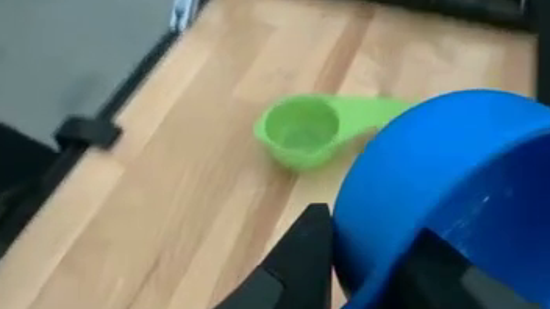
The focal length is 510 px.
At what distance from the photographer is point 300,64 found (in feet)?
1.633

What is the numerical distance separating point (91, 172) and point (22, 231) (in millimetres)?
70

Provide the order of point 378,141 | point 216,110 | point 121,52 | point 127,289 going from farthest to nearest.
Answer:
point 121,52 → point 216,110 → point 127,289 → point 378,141

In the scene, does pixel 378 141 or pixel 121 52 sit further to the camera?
pixel 121 52

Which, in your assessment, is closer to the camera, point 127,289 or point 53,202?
point 127,289

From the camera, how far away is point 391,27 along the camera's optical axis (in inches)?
20.55

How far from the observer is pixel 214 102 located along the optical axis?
1.568ft

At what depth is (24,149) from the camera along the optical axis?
1.535 feet

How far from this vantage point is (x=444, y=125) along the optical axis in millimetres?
92

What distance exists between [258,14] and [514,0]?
0.273 m

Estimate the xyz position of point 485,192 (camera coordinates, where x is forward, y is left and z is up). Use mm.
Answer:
(116, -49, -9)

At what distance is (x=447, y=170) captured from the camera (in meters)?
0.082

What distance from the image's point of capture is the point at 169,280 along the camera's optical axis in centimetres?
37.1

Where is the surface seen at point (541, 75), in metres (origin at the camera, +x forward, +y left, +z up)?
(0.138, -0.075, 0.022)

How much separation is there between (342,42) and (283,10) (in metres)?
0.087

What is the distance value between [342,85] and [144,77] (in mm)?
197

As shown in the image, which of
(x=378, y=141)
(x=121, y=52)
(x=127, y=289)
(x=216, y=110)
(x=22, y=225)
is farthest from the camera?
(x=121, y=52)

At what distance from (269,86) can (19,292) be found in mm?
268

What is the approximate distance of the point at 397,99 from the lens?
0.438m

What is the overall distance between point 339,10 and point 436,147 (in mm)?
487

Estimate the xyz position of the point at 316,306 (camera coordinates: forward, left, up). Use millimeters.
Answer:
(64, -5, -19)

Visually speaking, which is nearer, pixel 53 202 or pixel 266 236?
pixel 266 236

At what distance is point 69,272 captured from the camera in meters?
0.382
